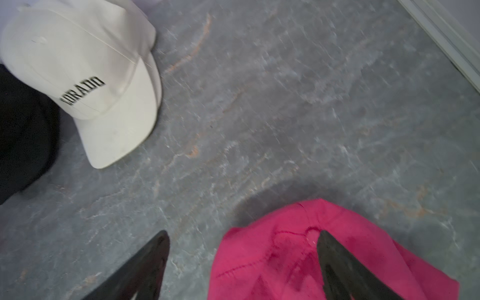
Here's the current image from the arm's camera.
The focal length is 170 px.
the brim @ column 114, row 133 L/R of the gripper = left
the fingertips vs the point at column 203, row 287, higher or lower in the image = higher
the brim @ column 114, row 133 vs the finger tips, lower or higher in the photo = higher
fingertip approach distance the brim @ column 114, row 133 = 18.2 cm
